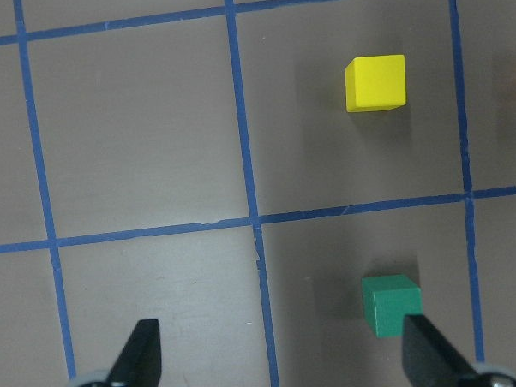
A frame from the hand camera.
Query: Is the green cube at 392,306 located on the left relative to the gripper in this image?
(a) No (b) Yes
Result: (a)
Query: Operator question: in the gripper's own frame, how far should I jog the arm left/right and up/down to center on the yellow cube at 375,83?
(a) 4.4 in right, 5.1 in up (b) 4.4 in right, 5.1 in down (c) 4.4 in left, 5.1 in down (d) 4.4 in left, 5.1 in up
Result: (a)
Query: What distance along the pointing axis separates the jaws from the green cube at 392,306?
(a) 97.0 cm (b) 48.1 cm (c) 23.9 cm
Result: (c)
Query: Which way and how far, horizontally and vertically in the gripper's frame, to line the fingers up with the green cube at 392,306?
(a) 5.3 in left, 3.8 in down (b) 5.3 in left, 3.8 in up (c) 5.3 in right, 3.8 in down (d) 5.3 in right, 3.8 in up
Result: (c)
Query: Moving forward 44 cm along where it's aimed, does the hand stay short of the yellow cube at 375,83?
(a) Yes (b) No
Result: (b)
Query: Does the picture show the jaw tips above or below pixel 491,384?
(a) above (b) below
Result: (a)
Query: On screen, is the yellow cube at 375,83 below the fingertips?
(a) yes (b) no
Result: (b)
